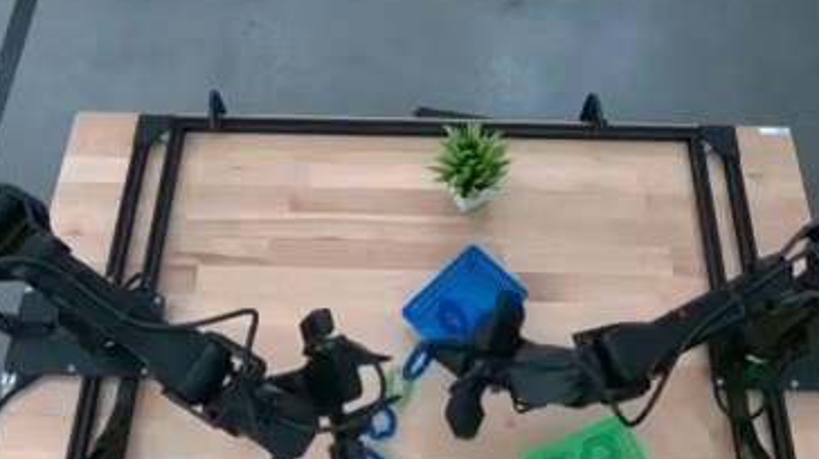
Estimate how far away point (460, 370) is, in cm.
84.2
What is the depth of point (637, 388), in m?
0.78
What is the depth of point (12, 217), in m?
0.70
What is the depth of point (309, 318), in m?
0.82
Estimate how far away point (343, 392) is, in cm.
73.4
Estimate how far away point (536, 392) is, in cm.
73.5
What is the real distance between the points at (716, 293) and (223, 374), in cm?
50.3
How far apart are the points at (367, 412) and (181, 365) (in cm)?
21.5
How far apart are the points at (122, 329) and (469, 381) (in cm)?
38.7
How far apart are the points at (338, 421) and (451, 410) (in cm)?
12.6
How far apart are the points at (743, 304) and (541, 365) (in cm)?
20.6
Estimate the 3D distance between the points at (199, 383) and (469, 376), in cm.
31.2
